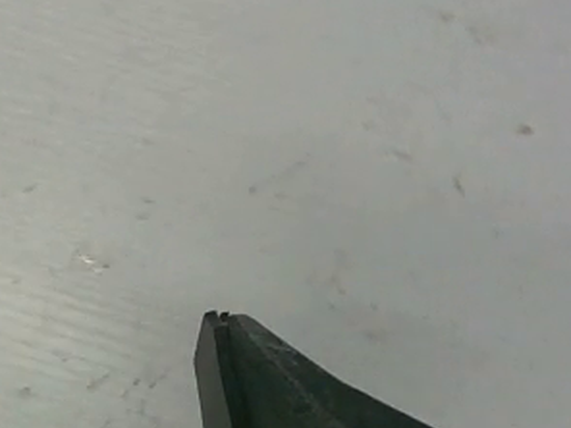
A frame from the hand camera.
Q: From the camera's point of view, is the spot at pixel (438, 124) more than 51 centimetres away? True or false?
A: false
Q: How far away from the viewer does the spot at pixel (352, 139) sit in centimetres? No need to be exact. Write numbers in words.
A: twenty-eight centimetres
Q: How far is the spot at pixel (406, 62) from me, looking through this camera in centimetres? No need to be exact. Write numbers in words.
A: thirty centimetres
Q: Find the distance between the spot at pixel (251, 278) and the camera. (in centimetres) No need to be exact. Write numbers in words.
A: twenty-six centimetres
